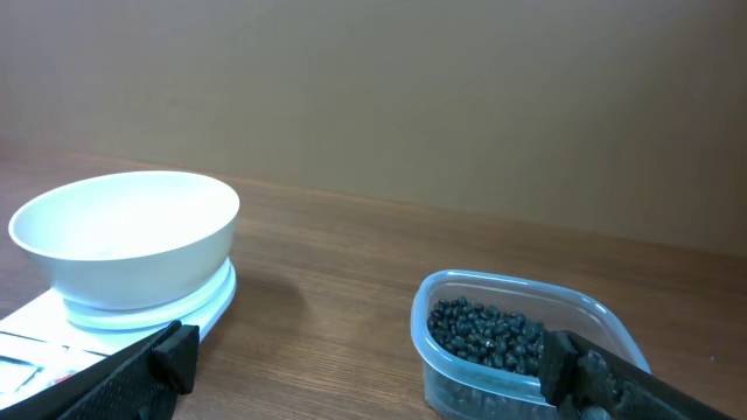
1. What distance is the white scale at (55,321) from the robot's fingertips? I need it in cm. Roughly is fine. Just the number.
33
2. Measure the gap from the fingertips to the white bowl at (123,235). I need it in cm. Roughly is fine. Just the number.
38
